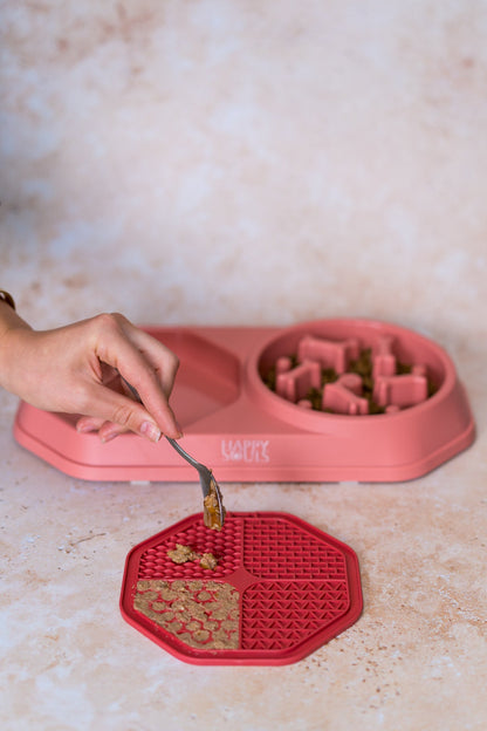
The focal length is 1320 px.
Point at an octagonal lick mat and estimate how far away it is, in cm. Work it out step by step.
Pixel: (242, 589)
Opposite edges: (121, 594), (359, 587)
Span in the image = sqrt((359 - 121)^2 + (594 - 587)^2) = 238 px
Real span: about 18.8 cm
Distance from the camera = focal length * real span / span in the image = 1320 * 18.8 / 238 = 104.3 cm
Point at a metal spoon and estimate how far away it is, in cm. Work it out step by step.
Pixel: (204, 479)
Opposite edges: (119, 374), (224, 521)
Span in the image = sqrt((224 - 119)^2 + (521 - 374)^2) = 181 px
Real span: about 15.1 cm
Distance from the camera = focal length * real span / span in the image = 1320 * 15.1 / 181 = 110.1 cm
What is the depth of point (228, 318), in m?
1.45
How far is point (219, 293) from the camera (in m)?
1.44
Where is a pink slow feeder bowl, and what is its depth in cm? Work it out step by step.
Pixel: (285, 414)
Opposite edges: (14, 435), (464, 393)
Span in the image = sqrt((464 - 14)^2 + (435 - 393)^2) = 452 px
Real span: about 41.5 cm
Distance from the camera = focal length * real span / span in the image = 1320 * 41.5 / 452 = 121.2 cm
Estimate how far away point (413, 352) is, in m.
1.32
